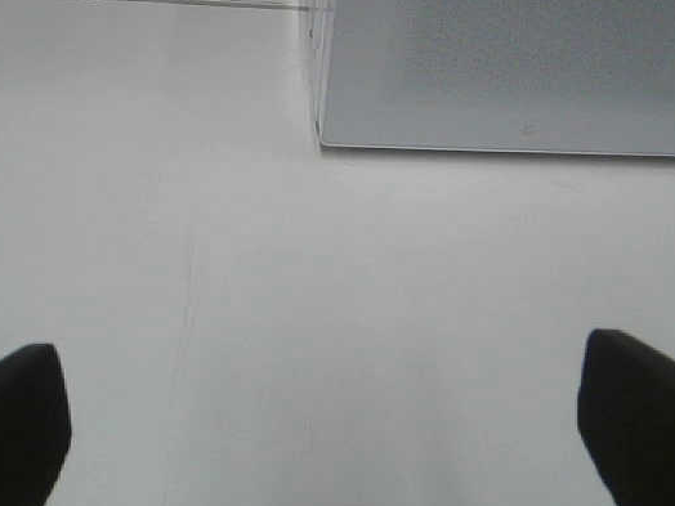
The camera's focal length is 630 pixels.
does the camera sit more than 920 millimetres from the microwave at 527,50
no
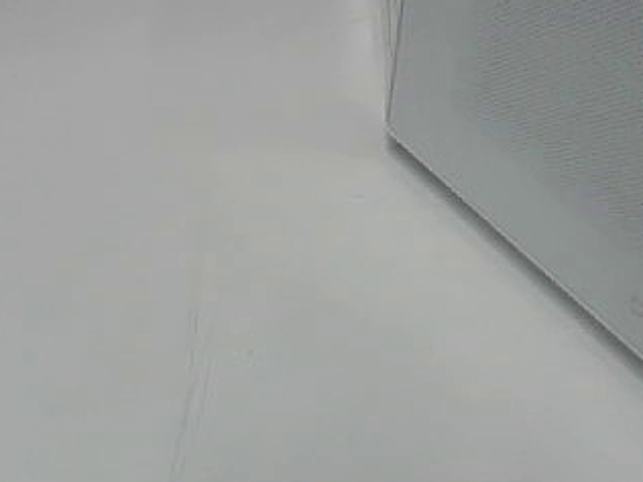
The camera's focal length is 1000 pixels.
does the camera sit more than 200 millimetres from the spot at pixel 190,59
yes
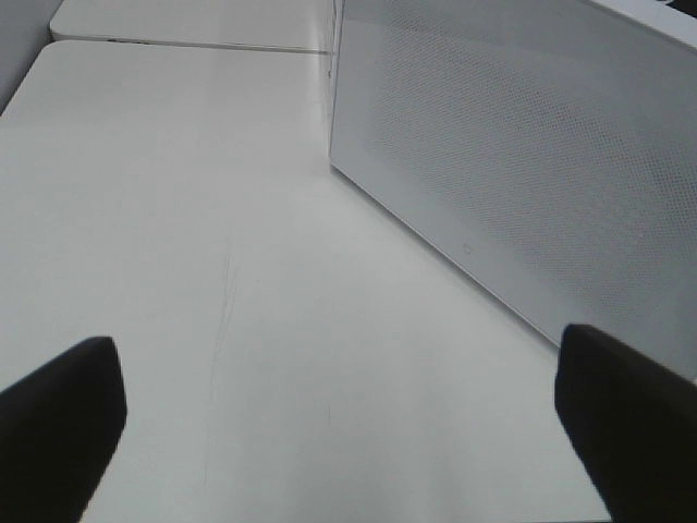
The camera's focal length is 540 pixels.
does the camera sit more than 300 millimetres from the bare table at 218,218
yes
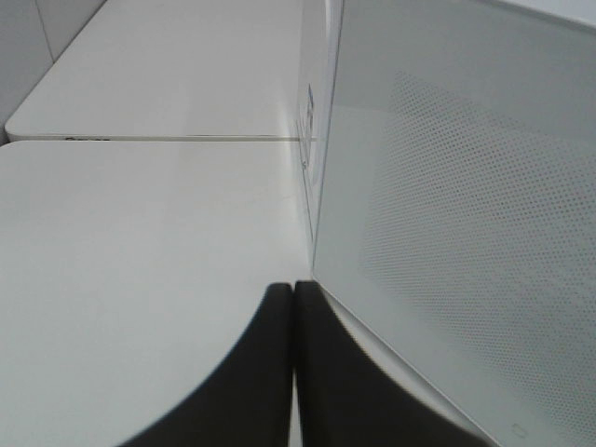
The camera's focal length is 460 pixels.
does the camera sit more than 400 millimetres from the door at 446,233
no
